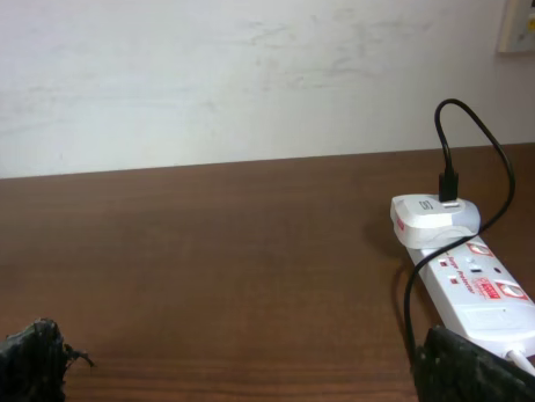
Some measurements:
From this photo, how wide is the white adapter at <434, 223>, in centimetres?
~4.7 cm.
